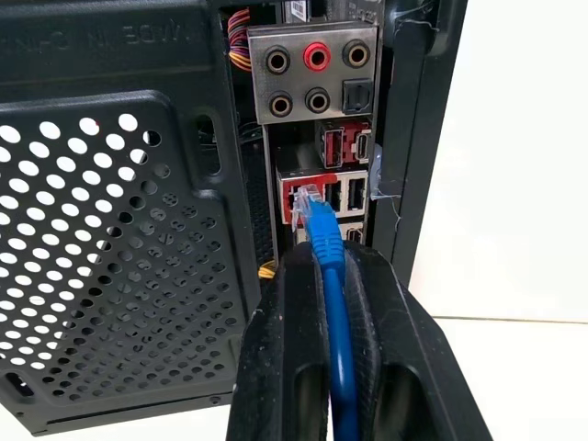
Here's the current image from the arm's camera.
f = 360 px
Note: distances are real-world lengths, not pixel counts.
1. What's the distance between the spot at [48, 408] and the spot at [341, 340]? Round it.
18 cm
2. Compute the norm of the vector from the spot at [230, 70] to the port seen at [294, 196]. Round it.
5 cm
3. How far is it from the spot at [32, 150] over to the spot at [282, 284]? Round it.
9 cm
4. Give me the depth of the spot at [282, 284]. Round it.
7 cm
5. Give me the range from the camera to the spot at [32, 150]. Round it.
11 cm
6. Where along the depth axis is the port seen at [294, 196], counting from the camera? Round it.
13 cm
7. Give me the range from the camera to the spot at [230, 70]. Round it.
11 cm
